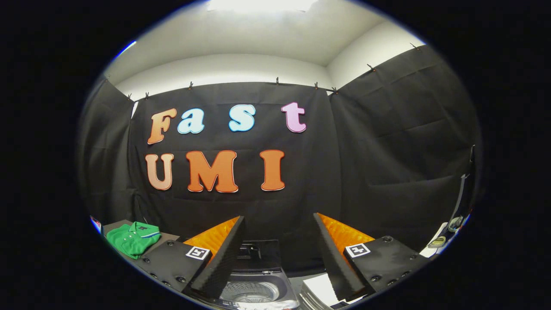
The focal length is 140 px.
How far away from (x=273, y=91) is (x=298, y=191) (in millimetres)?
1031

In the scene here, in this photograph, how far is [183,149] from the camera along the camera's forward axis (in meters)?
0.88

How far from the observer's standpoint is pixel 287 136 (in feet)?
3.59

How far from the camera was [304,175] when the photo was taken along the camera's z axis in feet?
3.47

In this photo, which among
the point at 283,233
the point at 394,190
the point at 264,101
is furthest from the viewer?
the point at 264,101

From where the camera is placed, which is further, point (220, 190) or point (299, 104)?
point (299, 104)

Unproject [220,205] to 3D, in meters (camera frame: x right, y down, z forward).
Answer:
(-0.419, 0.392, 0.869)

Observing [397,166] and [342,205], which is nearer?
[397,166]

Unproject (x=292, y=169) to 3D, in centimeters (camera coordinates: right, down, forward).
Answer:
(9.5, 10.3, 104.2)

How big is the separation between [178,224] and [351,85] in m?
2.20

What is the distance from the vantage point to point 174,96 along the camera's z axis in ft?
2.98

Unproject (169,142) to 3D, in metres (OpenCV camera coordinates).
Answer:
(-0.890, -0.138, 0.854)

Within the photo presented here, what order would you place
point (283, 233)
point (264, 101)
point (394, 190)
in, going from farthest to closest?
point (264, 101) → point (283, 233) → point (394, 190)

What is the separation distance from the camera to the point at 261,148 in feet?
3.33

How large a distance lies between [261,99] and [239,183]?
810 mm

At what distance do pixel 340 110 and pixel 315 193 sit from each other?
97.9 cm

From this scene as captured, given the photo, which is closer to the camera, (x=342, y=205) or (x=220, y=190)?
(x=220, y=190)

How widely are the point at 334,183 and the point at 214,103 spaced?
4.261 feet

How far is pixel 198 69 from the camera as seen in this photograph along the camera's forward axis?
105.4 cm

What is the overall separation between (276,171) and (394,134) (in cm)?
96.2

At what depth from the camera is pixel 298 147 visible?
109.7 centimetres

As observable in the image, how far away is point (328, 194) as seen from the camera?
3.587 ft

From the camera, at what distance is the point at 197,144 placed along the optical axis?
2.986 ft
